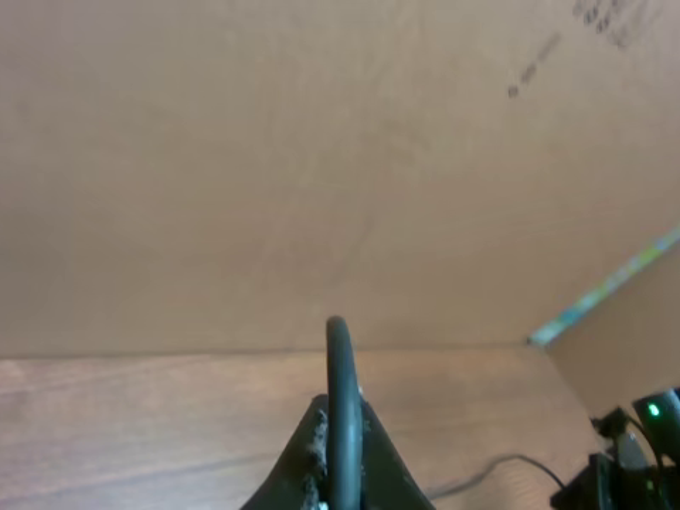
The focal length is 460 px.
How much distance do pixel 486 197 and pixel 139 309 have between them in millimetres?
497

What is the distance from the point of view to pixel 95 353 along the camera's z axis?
61.5cm

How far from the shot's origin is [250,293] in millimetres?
638

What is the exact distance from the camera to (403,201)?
1.989 ft

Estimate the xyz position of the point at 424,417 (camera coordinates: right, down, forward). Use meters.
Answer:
(0.152, 0.294, 0.827)

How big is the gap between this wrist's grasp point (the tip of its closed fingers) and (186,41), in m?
0.365

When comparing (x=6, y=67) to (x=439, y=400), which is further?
(x=439, y=400)

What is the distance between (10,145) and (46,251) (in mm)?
128

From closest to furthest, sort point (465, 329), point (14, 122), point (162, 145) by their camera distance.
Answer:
point (14, 122), point (162, 145), point (465, 329)

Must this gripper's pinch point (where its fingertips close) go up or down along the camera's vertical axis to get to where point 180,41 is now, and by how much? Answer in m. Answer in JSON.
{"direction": "up", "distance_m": 0.205}

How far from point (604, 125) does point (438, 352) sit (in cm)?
54.4

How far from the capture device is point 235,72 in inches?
15.84

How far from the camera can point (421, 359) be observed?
93.8cm

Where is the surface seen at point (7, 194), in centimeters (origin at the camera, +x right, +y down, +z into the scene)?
(-30.0, -5.4, 41.6)

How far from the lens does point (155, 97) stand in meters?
0.395

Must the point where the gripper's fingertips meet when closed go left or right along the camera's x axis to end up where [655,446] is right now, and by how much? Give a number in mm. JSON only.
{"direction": "right", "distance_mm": 324}

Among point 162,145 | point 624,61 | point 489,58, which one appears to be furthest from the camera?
point 624,61

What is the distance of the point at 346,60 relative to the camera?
1.407 ft

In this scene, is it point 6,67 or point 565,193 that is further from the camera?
point 565,193

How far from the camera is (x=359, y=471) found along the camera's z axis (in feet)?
0.212

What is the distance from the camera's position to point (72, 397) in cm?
56.8

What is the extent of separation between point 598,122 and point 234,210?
50.3cm

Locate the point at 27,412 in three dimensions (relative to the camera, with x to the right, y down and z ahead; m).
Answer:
(-0.362, 0.183, 0.533)

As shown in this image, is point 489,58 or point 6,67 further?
point 489,58

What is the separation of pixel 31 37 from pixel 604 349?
47.17 inches

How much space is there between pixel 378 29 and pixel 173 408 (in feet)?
1.728

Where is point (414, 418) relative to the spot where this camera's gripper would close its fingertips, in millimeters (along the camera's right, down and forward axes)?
(132, 258, 721)
